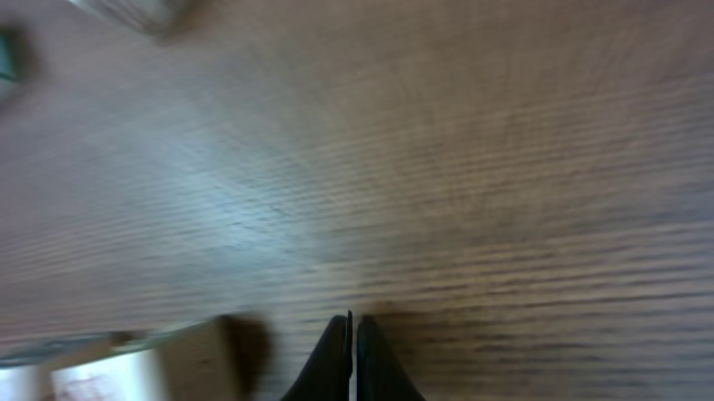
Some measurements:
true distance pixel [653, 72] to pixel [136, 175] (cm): 15.5
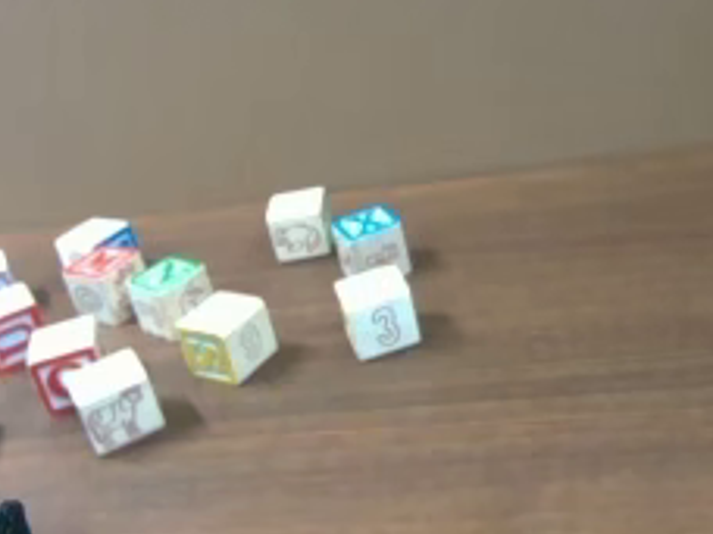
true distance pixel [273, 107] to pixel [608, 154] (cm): 21.2
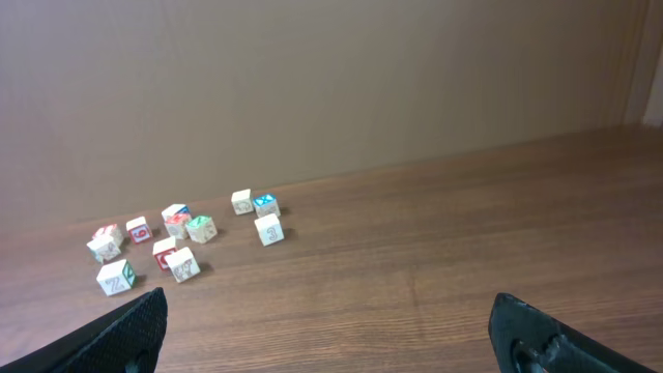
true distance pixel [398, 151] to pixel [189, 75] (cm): 39.1
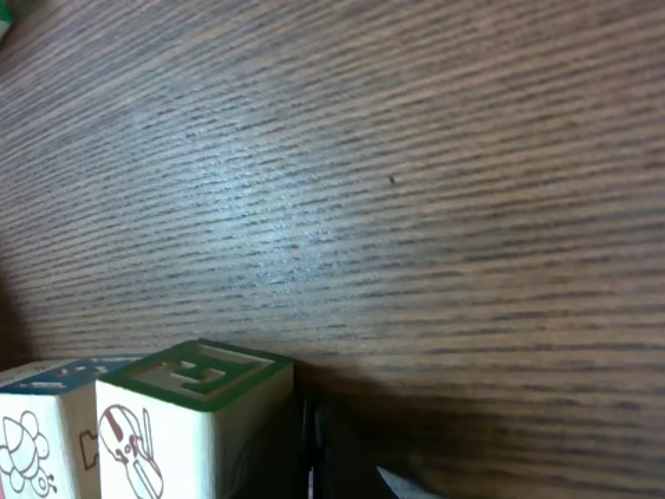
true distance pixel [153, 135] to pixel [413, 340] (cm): 8.1
